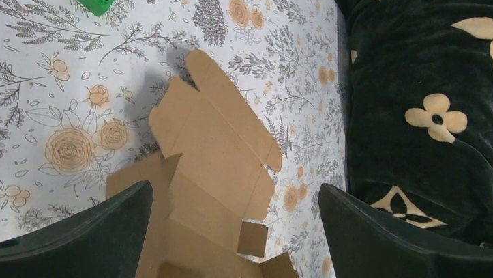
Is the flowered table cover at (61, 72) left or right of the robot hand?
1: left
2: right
1
